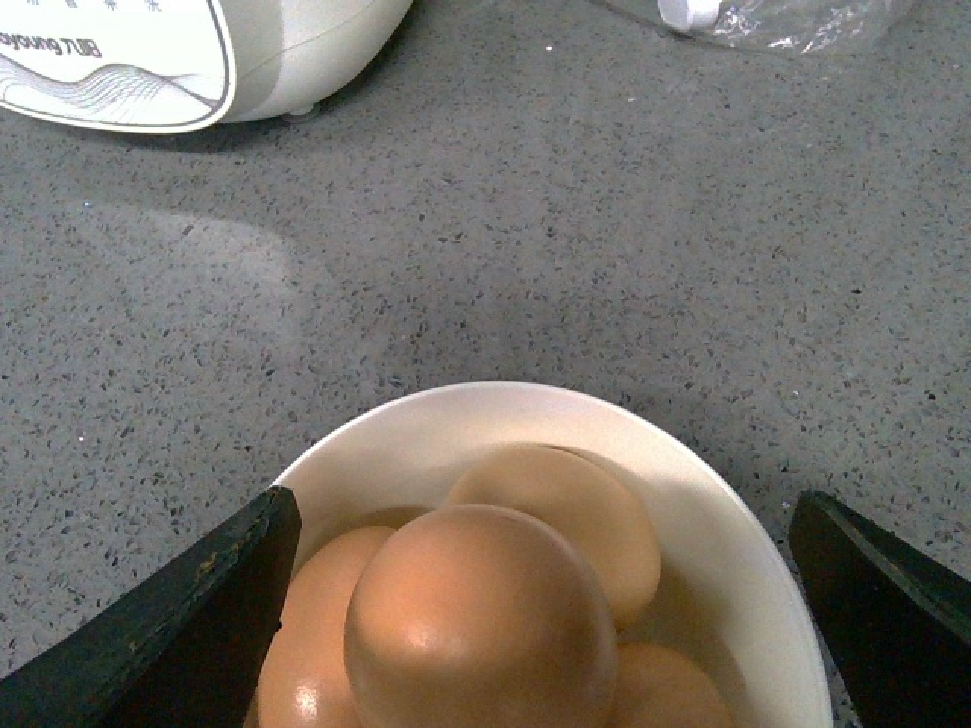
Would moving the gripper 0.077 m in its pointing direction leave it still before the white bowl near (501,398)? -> No
